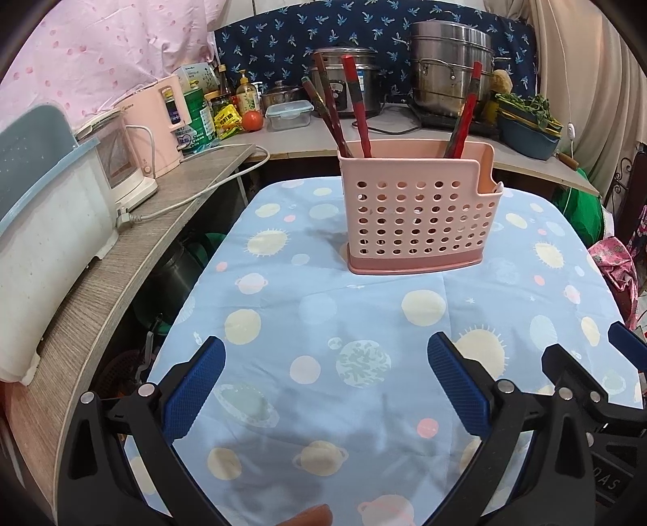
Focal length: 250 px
Query: Quick one: depth of the smooth printed cloth at (x=364, y=323)? Don't use digits.
Result: Two hundred fifty-five millimetres.
Query: Depth estimate for pixel (x=151, y=355), please. Don't use digits.
Result: Four hundred twenty millimetres.
Query: Depth to the matt pink plastic caddy at (x=421, y=214), please. Don't use digits.
Result: Two hundred thirty-nine millimetres.
Query: If I'm looking through this camera, how far away is pixel (x=425, y=300)? Don't use digits.
Result: Two hundred sixty-three millimetres.
Query: Give the depth of the worktop at (x=121, y=251) relative to the camera. Don't use digits.
Result: Two hundred ninety-four millimetres.
Query: What's the camera depth reading for pixel (x=338, y=106)? Don't use digits.
Result: Six hundred ninety-four millimetres.
